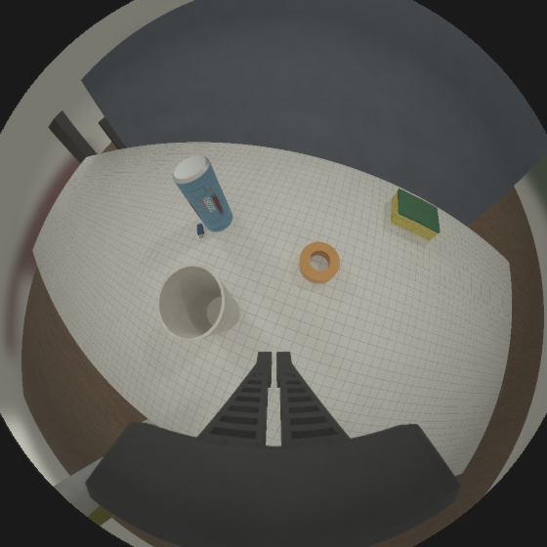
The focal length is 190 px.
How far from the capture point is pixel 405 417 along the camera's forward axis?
0.659 feet

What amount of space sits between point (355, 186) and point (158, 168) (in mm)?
495

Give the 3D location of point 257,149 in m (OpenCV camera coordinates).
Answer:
(-0.038, -0.290, 0.383)

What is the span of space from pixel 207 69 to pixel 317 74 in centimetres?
37.1

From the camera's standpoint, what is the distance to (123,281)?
30.6 cm

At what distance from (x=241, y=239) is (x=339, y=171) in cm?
25.3

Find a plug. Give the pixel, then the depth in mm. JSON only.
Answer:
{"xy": [200, 230], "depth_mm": 316}

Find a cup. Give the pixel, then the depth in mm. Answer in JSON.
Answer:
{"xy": [195, 304], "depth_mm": 245}

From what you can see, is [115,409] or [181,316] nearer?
[181,316]

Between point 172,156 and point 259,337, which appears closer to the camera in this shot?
point 259,337

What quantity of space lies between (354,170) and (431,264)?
0.826ft

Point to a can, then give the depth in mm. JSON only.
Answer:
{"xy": [203, 191], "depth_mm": 220}

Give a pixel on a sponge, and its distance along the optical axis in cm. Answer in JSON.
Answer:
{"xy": [414, 215], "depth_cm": 26.6}

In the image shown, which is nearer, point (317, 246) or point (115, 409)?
point (317, 246)

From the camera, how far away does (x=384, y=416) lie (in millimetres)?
208

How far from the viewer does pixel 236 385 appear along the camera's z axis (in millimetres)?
244

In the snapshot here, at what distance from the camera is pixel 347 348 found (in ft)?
0.82

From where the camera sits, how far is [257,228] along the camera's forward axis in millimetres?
316

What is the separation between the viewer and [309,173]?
349mm

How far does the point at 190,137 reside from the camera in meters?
0.70

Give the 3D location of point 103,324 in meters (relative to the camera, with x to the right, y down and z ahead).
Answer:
(-0.363, 0.109, 0.282)
